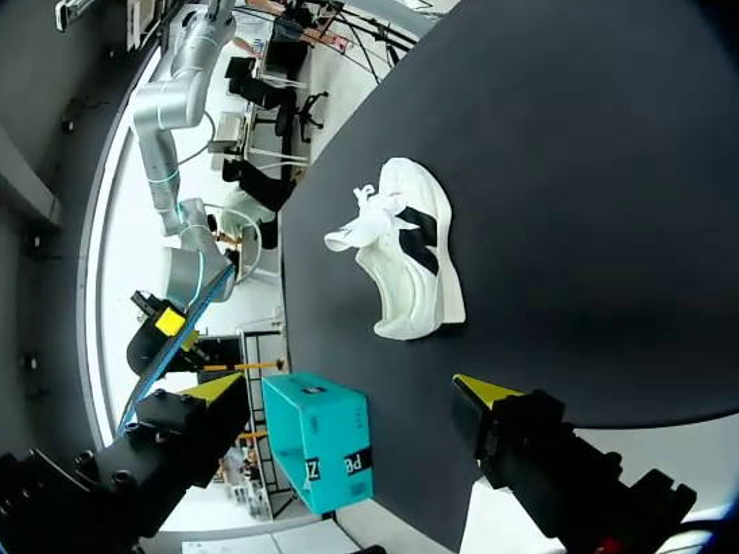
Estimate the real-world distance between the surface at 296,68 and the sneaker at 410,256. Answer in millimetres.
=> 4956 mm
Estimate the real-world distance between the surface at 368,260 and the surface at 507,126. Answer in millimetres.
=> 271 mm
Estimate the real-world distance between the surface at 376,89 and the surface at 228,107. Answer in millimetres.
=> 3998 mm
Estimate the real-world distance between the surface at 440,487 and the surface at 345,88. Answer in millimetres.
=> 3001 mm
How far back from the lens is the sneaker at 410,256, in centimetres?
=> 36.2 cm
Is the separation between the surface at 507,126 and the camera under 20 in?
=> Yes
